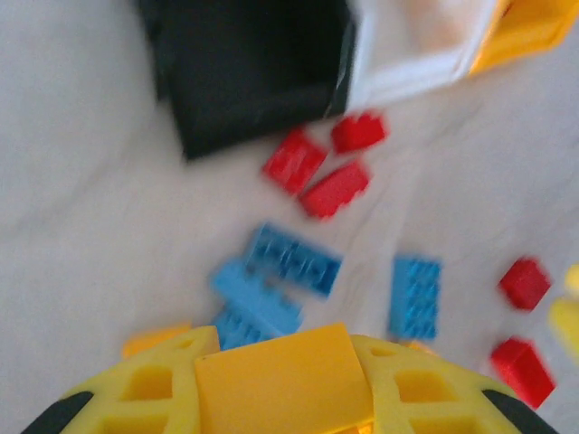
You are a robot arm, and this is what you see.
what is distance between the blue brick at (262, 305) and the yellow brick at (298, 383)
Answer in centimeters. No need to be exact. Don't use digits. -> sixteen centimetres
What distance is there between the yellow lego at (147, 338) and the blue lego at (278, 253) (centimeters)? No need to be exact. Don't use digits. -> ten centimetres
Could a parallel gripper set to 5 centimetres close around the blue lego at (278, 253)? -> yes
